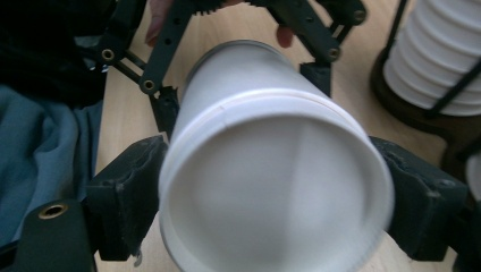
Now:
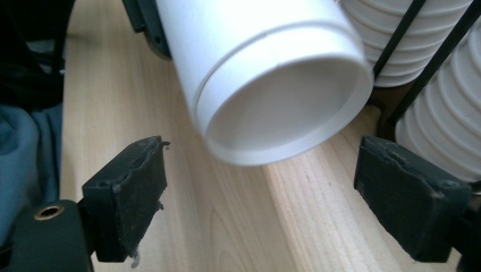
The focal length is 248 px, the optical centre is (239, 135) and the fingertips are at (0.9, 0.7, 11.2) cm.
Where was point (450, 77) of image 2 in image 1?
out of view
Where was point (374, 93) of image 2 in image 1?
[442, 121]
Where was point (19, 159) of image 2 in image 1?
[58, 157]
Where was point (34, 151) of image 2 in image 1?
[72, 150]
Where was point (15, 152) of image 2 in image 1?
[55, 150]
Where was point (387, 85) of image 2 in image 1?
[458, 114]
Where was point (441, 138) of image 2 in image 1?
out of view
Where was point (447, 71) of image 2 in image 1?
out of view
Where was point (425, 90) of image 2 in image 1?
out of view
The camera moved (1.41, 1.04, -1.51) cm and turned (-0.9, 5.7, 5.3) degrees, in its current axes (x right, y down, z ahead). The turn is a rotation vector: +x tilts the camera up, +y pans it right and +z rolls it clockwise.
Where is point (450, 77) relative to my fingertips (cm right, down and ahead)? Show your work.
Match in image 1: out of view, so can't triangulate
Estimated depth ≈ 13.6 cm
Right of the camera = (x - centre x) × depth / focal length = (450 - 239) × 13.6 / 248 = 11.6 cm
Down from the camera = (y - centre y) × depth / focal length = (77 - 135) × 13.6 / 248 = -3.2 cm
From the fingertips = (right, down, depth) - fingertips = (11.6, -3.2, 13.6) - (0.9, 0.7, 11.2) = (10.7, -3.9, 2.4) cm
Would the fingertips close on that exact spot? no
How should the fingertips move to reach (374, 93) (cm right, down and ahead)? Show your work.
Match in image 1: (442, 121)
Lens distortion: small
Without the rotation = (442, 121) rotated by (0.9, -5.7, -5.3) degrees = (402, 102)
Parallax in x = 402 - 374 = 28 px
Pixels from centre = 402 - 239 = 163 px
Depth = (focal length × move right - pixels from centre × move ahead) / parallax = (248 × 1.41 - 163 × (-1.51)) / 28 = (349.68 - (-246.13)) / 28 = 595.81 / 28 = 21.3 cm
Right of the camera = (x - centre x) × depth / focal length = (374 - 239) × 21.3 / 248 = 11.6 cm
Down from the camera = (y - centre y) × depth / focal length = (93 - 135) × 21.3 / 248 = -3.6 cm
From the fingertips = (right, down, depth) - fingertips = (11.6, -3.6, 21.3) - (0.9, 0.7, 11.2) = (10.7, -4.3, 10.1) cm
Would the fingertips close on that exact spot? no
